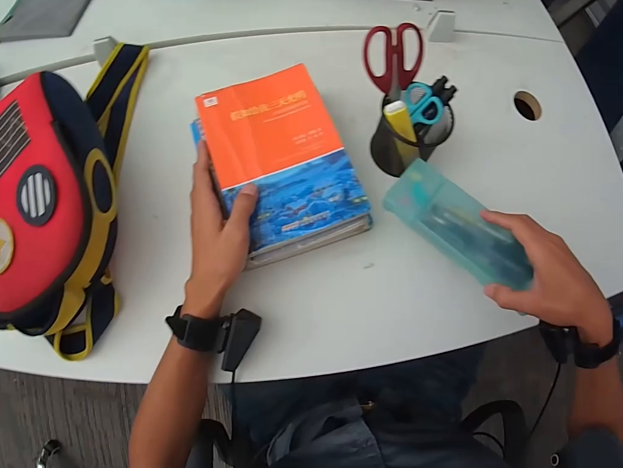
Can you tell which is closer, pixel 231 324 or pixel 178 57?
pixel 231 324

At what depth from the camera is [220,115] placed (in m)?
0.421

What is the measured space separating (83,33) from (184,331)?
54.8 centimetres

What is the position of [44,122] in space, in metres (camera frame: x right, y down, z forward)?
(-0.285, -0.109, 0.311)

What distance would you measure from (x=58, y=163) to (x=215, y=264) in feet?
0.638

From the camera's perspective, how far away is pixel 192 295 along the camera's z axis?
1.217 ft

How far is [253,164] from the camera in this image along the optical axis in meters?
0.408

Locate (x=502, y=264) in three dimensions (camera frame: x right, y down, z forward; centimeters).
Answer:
(20.7, 3.8, 37.1)

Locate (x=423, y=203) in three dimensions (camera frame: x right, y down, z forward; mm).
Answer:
(120, -31, 393)

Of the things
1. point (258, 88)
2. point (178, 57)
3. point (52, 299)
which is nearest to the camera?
point (52, 299)

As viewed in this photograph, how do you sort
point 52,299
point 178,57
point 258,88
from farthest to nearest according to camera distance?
point 178,57, point 258,88, point 52,299

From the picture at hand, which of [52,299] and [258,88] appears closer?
[52,299]

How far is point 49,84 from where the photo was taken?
1.125 feet

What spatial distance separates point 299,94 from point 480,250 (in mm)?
278

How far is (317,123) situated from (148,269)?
27.8cm

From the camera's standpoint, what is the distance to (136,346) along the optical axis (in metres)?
0.435

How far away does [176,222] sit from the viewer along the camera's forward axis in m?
0.464

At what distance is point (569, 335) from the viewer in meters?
0.327

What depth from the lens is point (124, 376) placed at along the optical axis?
43.3 cm

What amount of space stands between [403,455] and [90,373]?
0.403 meters

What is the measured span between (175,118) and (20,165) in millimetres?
232

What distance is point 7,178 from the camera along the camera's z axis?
0.313 m
